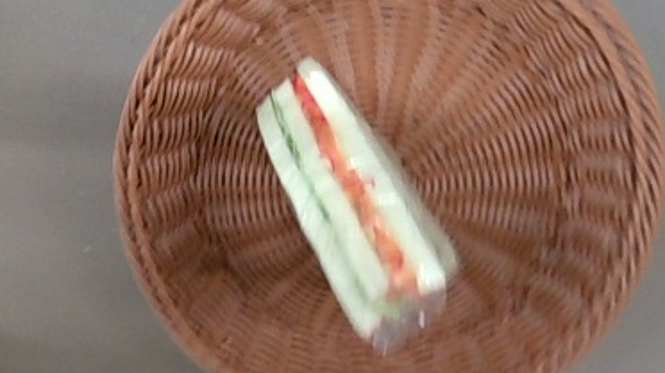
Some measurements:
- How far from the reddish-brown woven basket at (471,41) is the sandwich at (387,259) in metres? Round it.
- ~0.15 meters
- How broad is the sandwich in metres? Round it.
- Close to 0.06 meters.
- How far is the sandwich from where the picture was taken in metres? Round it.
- Maybe 0.32 meters.
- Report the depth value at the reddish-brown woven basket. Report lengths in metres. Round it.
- I'd estimate 0.38 meters.
